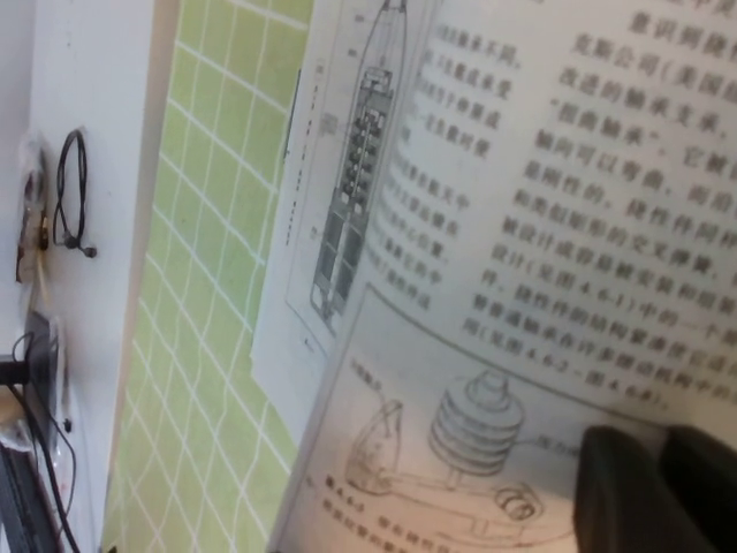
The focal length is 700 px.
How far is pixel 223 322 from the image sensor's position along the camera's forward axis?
40.6 centimetres

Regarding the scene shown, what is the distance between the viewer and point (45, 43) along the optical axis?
1.002 metres

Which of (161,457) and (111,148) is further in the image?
(111,148)

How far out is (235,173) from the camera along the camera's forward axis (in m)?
0.392

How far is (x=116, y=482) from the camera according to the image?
646mm

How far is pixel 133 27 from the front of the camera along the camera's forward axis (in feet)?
1.951

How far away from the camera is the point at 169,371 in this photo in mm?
499

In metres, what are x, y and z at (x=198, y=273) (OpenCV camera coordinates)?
(-0.107, -0.011, 0.445)

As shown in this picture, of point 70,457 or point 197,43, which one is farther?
point 70,457

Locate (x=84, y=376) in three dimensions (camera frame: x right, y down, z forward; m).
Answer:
(-0.310, 0.093, 0.773)

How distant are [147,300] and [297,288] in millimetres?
271

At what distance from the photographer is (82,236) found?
2.565ft

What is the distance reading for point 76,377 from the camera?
81.0 centimetres

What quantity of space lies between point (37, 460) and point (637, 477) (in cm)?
101.6

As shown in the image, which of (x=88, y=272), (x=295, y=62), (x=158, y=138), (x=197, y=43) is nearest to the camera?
(x=295, y=62)

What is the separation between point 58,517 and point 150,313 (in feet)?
1.689

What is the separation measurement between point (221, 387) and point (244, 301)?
64mm

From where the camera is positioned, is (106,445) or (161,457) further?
(106,445)

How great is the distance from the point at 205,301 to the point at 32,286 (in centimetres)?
69.8

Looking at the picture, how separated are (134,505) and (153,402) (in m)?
0.118

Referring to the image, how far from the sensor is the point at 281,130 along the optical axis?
1.110 feet

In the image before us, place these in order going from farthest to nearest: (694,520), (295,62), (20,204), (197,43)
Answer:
1. (20,204)
2. (197,43)
3. (295,62)
4. (694,520)

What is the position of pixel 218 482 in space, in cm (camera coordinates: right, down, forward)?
(-8.9, 11.5, 42.3)
